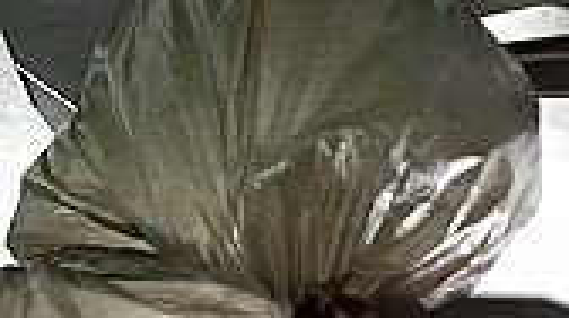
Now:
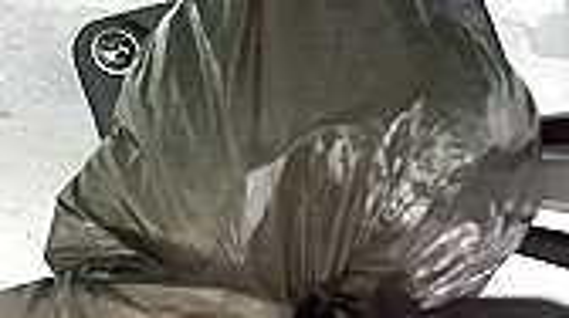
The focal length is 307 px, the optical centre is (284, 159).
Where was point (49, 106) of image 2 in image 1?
out of view
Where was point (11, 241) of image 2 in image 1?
out of view
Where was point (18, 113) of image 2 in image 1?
out of view
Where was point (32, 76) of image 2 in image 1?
out of view
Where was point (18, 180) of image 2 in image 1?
out of view
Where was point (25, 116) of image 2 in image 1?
out of view
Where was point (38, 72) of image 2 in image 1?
out of view
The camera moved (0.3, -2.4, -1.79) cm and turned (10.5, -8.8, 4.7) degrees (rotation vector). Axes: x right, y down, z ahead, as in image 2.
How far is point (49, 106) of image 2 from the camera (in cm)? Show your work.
Match in image 1: out of view, so can't triangulate
Depth by eye ≈ 64.1 cm
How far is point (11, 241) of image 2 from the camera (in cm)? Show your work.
Match in image 1: out of view, so can't triangulate
Depth by eye ≈ 63.5 cm
